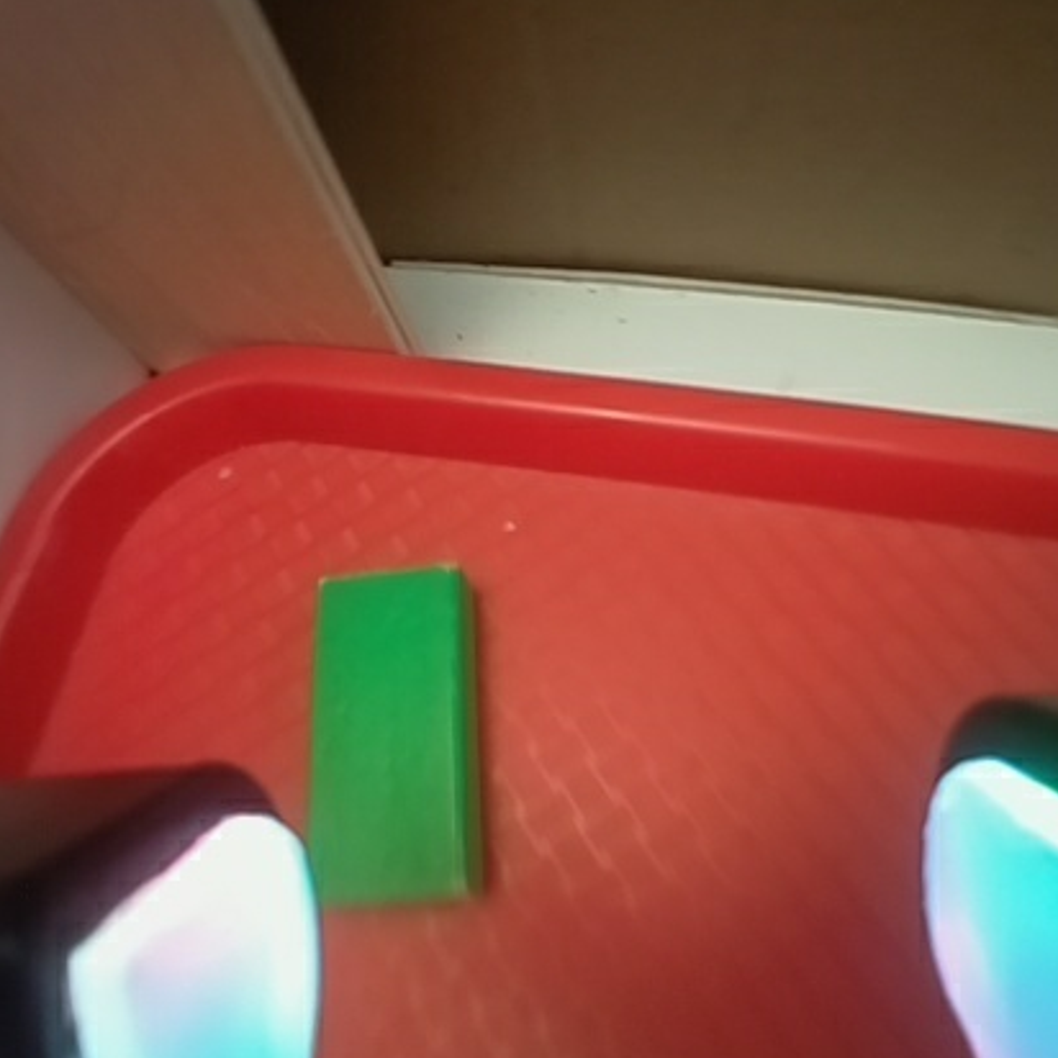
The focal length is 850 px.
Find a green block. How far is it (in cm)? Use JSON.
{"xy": [394, 733], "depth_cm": 16.1}
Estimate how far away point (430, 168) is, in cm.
19.5
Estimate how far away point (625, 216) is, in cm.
20.1
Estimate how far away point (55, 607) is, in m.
0.176
